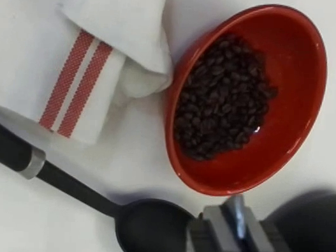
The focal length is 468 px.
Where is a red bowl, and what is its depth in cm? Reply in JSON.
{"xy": [296, 84], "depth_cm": 41.9}
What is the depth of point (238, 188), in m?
0.425
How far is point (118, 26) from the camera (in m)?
0.305
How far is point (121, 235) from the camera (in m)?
0.436
